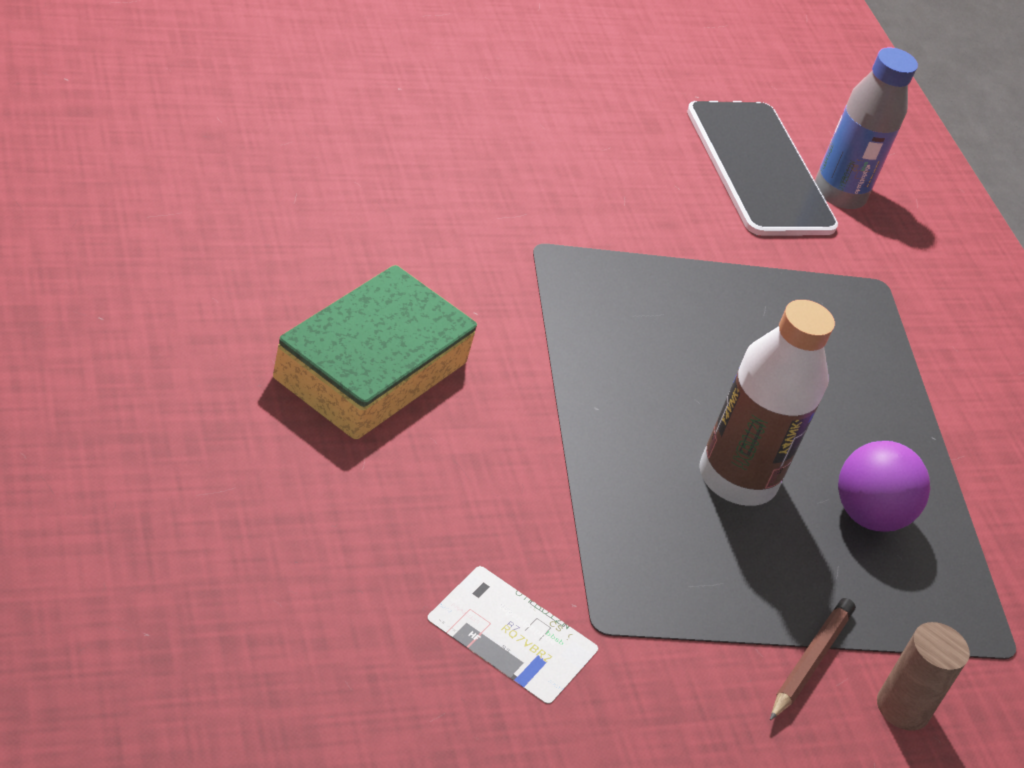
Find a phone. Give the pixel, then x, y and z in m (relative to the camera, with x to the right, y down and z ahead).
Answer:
[761, 169], at (0.191, -0.164, 1.416)

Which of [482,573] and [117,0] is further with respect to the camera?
[117,0]

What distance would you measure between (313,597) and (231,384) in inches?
6.68

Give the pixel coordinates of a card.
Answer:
(513, 634)

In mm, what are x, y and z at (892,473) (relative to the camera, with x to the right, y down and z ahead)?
(233, 55, 1136)

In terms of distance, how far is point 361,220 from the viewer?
1.282 m

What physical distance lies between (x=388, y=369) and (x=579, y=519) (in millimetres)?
148

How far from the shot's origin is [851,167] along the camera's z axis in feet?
4.567

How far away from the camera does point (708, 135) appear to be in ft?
4.700

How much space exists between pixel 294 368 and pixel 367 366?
4.5cm

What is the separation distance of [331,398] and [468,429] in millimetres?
92

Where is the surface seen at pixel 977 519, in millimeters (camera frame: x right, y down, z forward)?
(303, 88, 1205)

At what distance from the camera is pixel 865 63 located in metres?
1.574

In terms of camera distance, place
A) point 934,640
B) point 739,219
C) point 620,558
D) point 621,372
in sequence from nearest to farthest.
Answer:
point 934,640, point 620,558, point 621,372, point 739,219

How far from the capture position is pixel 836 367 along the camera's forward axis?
1.279 meters

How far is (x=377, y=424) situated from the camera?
1.142 m

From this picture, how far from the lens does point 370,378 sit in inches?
44.20

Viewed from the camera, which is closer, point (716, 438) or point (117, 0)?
point (716, 438)

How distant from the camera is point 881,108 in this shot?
135.6 cm
